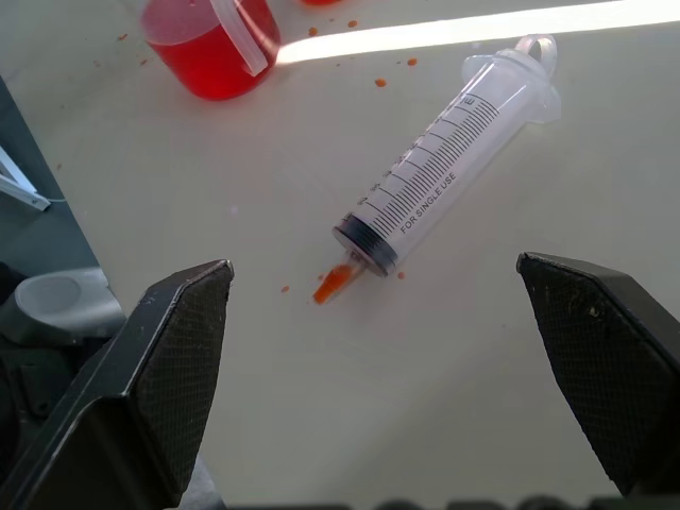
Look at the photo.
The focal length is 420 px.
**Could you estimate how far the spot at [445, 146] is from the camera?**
218 mm

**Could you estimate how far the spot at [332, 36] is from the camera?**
328 mm

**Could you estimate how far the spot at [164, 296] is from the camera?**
74 mm

